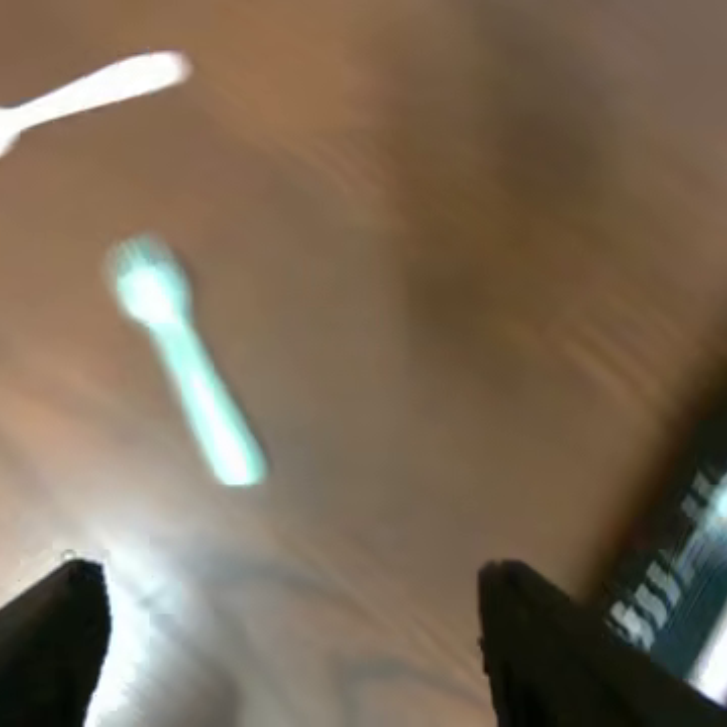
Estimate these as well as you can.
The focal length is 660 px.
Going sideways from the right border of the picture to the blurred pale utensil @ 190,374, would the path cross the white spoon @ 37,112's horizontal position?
no
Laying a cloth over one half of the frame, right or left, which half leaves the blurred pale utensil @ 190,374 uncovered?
right
